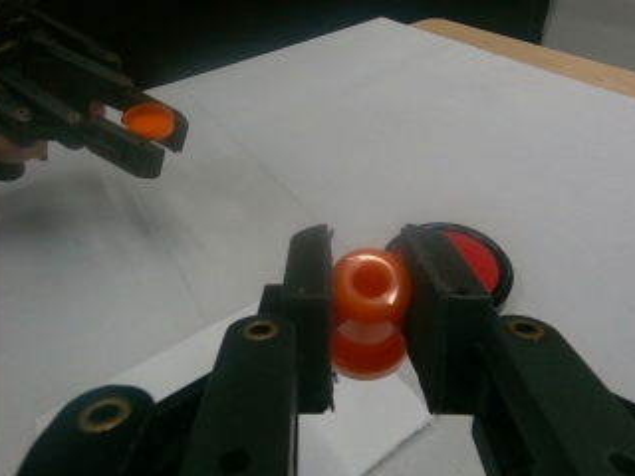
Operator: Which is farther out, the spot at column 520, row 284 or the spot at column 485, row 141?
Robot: The spot at column 485, row 141
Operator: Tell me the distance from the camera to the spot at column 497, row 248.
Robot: 9.1 inches
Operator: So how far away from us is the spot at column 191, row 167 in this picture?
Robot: 13.9 inches
